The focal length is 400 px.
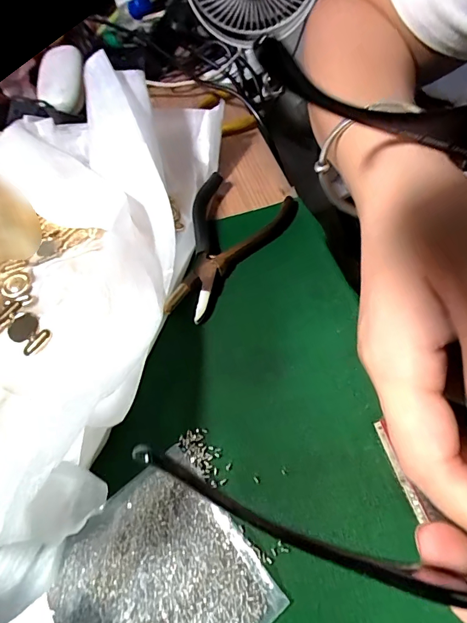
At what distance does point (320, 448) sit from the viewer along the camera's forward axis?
219 mm

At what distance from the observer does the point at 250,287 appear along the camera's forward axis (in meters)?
0.296

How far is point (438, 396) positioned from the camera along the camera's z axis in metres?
0.124

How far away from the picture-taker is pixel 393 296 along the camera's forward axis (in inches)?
5.10

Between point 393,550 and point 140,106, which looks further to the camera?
point 140,106

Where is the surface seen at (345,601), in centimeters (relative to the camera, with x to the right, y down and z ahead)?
(5.0, 12.9, 17.8)

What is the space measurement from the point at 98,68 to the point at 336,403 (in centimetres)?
29.7

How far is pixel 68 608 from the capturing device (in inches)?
7.31

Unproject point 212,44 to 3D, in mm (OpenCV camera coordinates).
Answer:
(-28, -348, 520)

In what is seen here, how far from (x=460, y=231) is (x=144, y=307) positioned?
18.2 cm

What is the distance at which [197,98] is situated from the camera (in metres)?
0.509

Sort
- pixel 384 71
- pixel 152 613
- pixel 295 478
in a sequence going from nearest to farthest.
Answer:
1. pixel 152 613
2. pixel 295 478
3. pixel 384 71

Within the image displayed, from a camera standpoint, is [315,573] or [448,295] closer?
[448,295]

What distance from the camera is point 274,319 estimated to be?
277mm

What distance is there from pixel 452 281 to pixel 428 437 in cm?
4.8

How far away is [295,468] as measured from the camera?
0.703 ft

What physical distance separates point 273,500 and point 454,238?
15.5 cm

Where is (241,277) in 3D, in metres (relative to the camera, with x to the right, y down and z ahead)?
(0.006, -0.026, 0.303)

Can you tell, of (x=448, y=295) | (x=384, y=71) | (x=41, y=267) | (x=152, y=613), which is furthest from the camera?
(x=41, y=267)

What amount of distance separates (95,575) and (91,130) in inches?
12.91

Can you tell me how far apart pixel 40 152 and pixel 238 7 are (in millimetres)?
376

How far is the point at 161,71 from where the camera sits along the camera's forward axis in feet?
1.783
